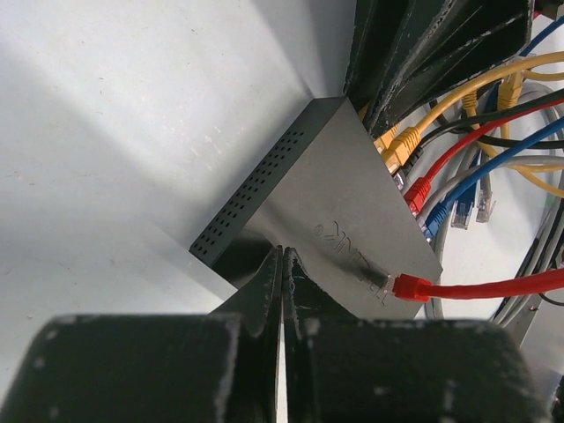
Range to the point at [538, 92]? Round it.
32 centimeters

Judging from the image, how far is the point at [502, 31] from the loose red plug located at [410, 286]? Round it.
13 centimeters

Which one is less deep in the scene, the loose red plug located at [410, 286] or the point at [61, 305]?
the point at [61, 305]

